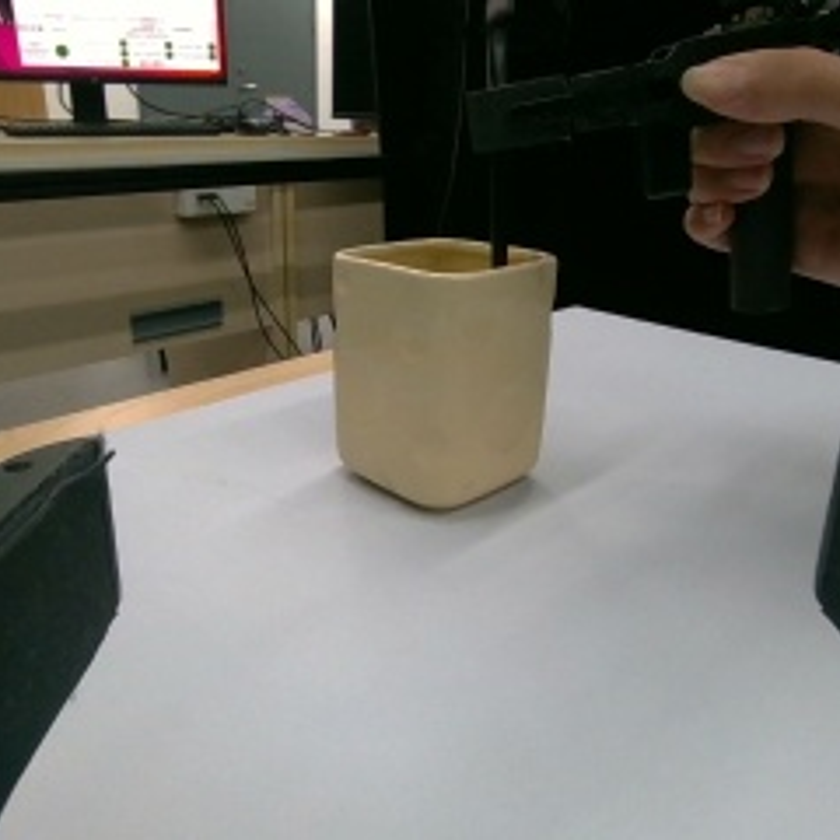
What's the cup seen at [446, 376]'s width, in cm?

9.6

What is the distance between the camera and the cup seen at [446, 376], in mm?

314

